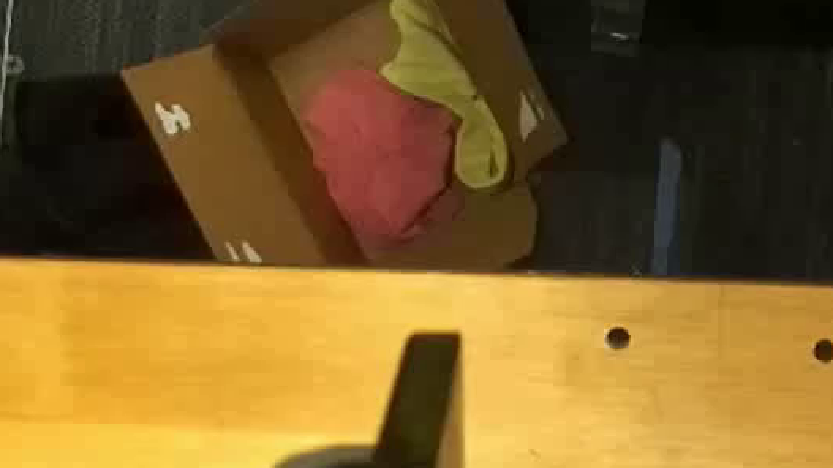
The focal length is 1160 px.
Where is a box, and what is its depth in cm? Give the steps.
Position in the image: (218, 95)
Edges: (197, 221), (525, 57)
Size in pixels = sqrt((525 - 197)^2 + (221 - 57)^2) = 367 px
Actual size: about 42.1 cm
Depth = focal length * actual size / size in pixels = 1160 * 42.1 / 367 = 133.1 cm
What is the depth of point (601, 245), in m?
1.479
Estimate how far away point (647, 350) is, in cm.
47.9
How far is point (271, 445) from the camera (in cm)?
49.5
